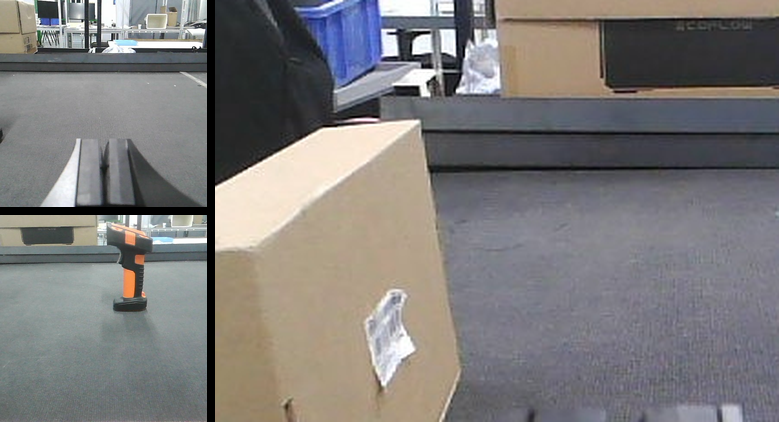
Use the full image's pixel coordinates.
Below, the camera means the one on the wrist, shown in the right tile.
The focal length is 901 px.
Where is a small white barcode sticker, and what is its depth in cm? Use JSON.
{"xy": [385, 337], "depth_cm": 38.3}
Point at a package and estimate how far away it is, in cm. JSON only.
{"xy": [272, 413], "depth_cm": 28.4}
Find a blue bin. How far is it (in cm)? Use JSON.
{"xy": [336, 21], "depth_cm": 164.5}
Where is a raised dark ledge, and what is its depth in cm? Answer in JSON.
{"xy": [774, 130], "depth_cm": 95.5}
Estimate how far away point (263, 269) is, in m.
0.277
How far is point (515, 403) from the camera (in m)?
0.493
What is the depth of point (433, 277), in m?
0.474
